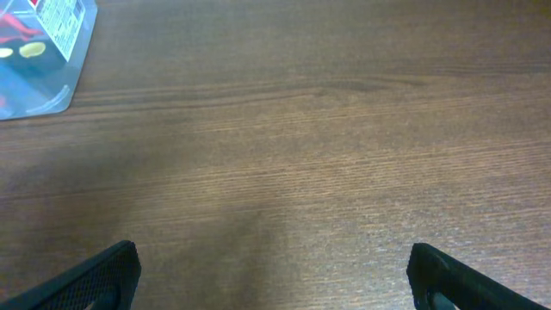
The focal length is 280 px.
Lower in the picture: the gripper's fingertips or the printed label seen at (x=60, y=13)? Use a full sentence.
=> The gripper's fingertips are lower in the picture.
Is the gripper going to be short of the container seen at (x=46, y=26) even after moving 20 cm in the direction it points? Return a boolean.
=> False
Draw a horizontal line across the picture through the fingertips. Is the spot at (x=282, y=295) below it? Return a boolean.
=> True.
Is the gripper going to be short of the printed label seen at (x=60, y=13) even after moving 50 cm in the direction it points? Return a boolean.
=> False
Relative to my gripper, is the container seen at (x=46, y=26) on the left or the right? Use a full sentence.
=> In this image, the container seen at (x=46, y=26) sits on the gripper's left.
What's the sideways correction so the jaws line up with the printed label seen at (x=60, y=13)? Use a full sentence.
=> Centering the tool tip on the printed label seen at (x=60, y=13) calls for a sideways translation of 18.9 cm to the left.
